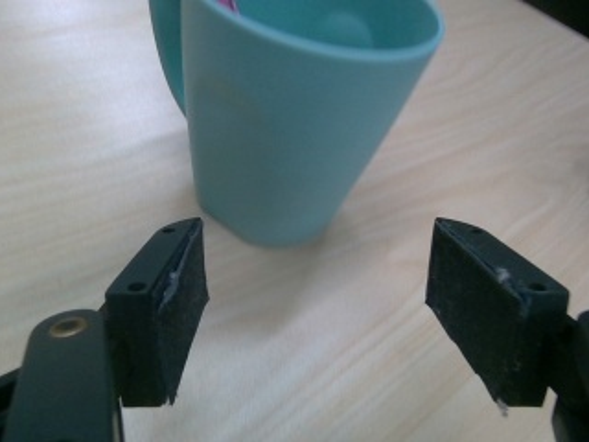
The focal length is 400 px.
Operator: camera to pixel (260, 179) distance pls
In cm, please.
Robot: 14.6
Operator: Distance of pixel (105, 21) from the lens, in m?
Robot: 0.272
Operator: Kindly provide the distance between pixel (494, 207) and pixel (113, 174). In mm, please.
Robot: 214
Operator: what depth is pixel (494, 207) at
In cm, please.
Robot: 24.2
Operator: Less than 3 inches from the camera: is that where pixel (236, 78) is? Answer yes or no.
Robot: no
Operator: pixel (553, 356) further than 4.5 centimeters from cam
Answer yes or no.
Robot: yes
